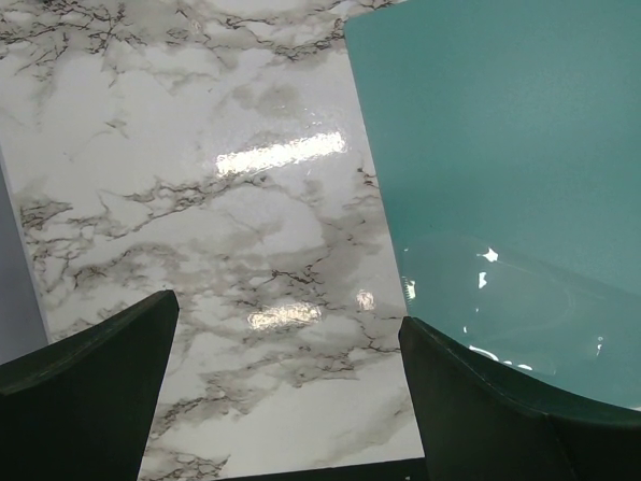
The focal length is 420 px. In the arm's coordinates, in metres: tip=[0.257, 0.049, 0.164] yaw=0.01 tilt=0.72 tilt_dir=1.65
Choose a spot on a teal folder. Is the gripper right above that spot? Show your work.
Teal folder: at (501, 104)
Spot straight below the gripper: (303, 257)
Offset right in the image: about 0.129 m
Offset up in the image: about 0.102 m
Image right, in the arm's axes = (cos(yaw), sin(yaw)) = (cos(0.01), sin(0.01)) = (1.000, 0.010)
Image up, in the arm's axes = (-sin(yaw), cos(yaw)) = (-0.010, 1.000)
Move = offset right * image right + offset up * image up = 0.129 * (1.000, 0.010) + 0.102 * (-0.010, 1.000) = (0.128, 0.103) m
Target = tip + move = (0.257, 0.049) + (0.128, 0.103) = (0.385, 0.152) m
Distance to move = sqrt(0.128^2 + 0.103^2) = 0.164 m
Lined up (within 0.02 m)? 0.164 >= 0.02, so no
